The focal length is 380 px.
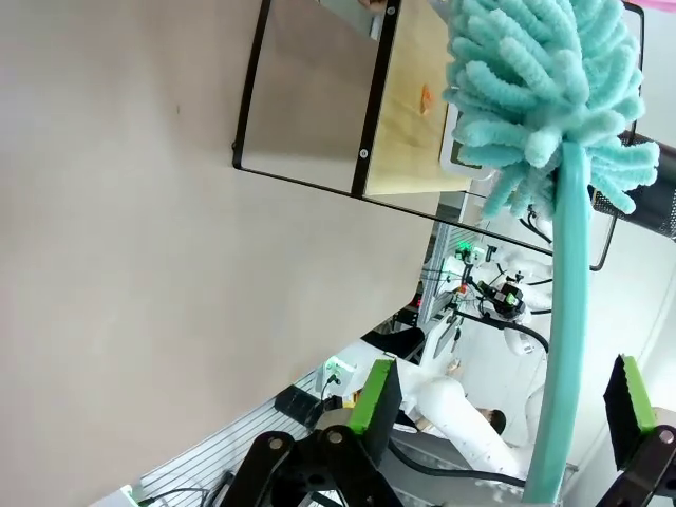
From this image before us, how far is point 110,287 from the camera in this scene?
0.328 meters

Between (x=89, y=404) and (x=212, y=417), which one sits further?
(x=212, y=417)

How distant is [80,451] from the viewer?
312 mm

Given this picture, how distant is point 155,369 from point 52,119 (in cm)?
31.0

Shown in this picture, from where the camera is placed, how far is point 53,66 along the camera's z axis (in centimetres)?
19.0

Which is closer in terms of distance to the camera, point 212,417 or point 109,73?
point 109,73

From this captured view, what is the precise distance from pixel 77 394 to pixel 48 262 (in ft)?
0.476

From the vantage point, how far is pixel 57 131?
22.0cm

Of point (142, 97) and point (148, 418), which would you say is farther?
point (148, 418)

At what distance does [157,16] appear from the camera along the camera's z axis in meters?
0.264

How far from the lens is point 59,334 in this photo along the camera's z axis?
10.77 inches

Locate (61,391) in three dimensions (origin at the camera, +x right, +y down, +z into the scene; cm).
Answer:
(-27.2, 11.3, 28.1)

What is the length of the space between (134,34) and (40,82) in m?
0.103

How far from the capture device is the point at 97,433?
33.8 cm

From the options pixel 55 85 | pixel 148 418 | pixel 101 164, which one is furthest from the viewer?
pixel 148 418

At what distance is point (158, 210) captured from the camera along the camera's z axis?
0.360 m

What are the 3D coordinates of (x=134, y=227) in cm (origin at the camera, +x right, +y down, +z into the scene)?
(-21.0, -4.5, 33.8)

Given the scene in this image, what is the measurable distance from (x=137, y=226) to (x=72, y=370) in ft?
0.518

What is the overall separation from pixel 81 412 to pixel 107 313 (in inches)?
4.40

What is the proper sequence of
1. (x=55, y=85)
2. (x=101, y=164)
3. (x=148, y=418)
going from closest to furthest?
(x=55, y=85) → (x=101, y=164) → (x=148, y=418)

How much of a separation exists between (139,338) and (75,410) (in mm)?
112

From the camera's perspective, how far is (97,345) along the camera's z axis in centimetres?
32.5

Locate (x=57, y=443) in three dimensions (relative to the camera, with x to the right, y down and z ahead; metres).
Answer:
(-0.289, 0.171, 0.277)
